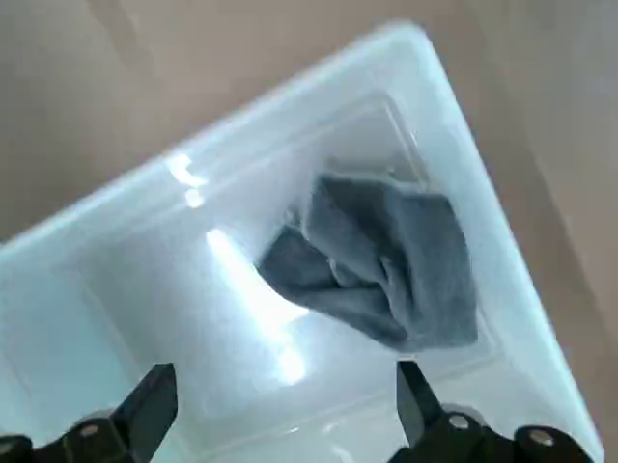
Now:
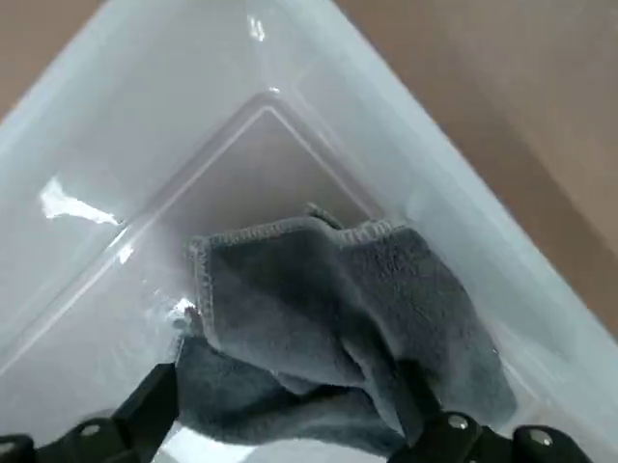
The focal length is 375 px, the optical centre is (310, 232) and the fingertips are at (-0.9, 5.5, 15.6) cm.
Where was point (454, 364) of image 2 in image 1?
[444, 283]
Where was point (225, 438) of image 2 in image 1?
[288, 297]
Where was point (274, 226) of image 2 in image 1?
[364, 175]
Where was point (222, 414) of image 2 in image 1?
[290, 283]
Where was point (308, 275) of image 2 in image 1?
[375, 208]
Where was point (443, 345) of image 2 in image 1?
[442, 271]
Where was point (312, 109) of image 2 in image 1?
[407, 110]
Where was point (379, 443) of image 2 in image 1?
[379, 333]
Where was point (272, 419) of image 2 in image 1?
[320, 294]
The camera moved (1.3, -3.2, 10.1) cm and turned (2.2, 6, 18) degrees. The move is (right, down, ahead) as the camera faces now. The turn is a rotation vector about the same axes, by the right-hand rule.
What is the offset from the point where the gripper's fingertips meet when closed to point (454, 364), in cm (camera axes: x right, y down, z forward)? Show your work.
Match in image 1: (444, 283)
Lens distortion: small
With the camera's turn undone = (444, 283) rotated by (-2.2, -6, -18) degrees = (413, 259)
Parallax in y = 259 - 364 = -105 px
Pixels from centre = 259 - 232 = 27 px
Depth = (focal length * move down - pixels from centre * move ahead) / parallax = (375 * (-3.2) - 27 * 10.1) / (-105) = (-1200 - 272.7) / (-105) = -1472.7 / (-105) = 14.0 cm
Right of the camera = (x - centre x) * depth / focal length = (454 - 310) * 14.0 / 375 = 5.4 cm
Down from the camera = (y - centre y) * depth / focal length = (364 - 232) * 14.0 / 375 = 4.9 cm
Offset = (right, down, depth) - fingertips = (5.4, 4.9, 14.0) - (-0.9, 5.5, 15.6) = (6.3, -0.6, -1.6) cm
If I closed now, would that point be between the fingertips? no
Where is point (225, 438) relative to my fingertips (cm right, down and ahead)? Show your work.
Match in image 1: (288, 297)
Lens distortion: small
With the camera's turn undone = (288, 297) rotated by (-2.2, -6, -18) degrees = (272, 322)
Parallax in y = 322 - 438 = -116 px
Pixels from centre = 322 - 232 = 90 px
Depth = (focal length * move down - pixels from centre * move ahead) / parallax = (375 * (-3.2) - 90 * 10.1) / (-116) = (-1200 - 909) / (-116) = -2109 / (-116) = 18.2 cm
Right of the camera = (x - centre x) * depth / focal length = (225 - 310) * 18.2 / 375 = -4.1 cm
Down from the camera = (y - centre y) * depth / focal length = (438 - 232) * 18.2 / 375 = 10.0 cm
Offset = (right, down, depth) - fingertips = (-4.1, 10.0, 18.2) - (-0.9, 5.5, 15.6) = (-3.2, 4.5, 2.6) cm
If I closed now, would that point be between the fingertips? no
